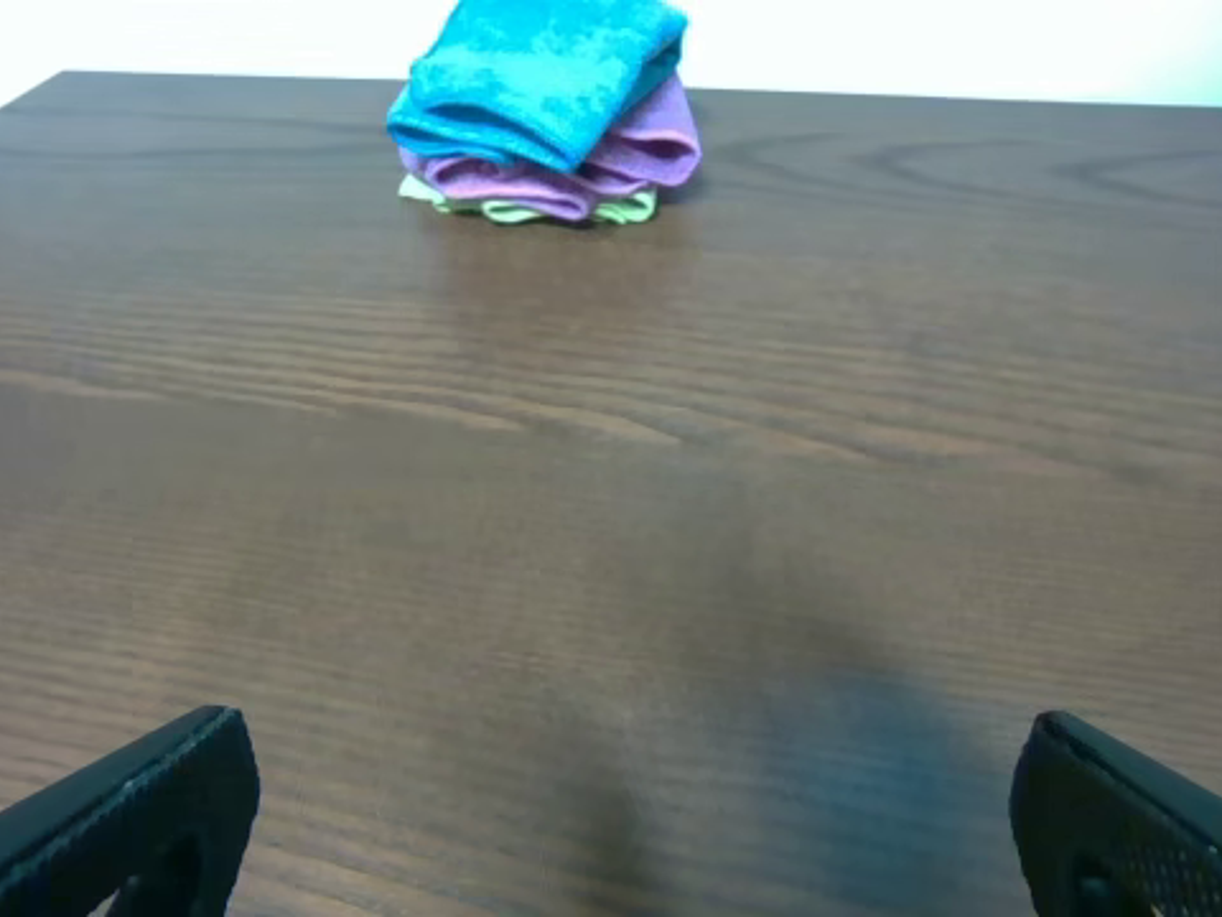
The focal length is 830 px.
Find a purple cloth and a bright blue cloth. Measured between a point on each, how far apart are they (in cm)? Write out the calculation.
Purple cloth: at (647, 154), depth ≈ 42.6 cm
Bright blue cloth: at (533, 72), depth ≈ 38.9 cm
Gap in the image plane ≈ 6.0 cm
Depth gap = 42.6 - 38.9 = 3.7 cm
Distance = √(gap in the image plane² + depth gap²) = √(6.0² + 3.7²) = 7.0 cm
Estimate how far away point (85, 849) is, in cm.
6.8
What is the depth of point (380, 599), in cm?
27.4
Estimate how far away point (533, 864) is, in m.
0.214
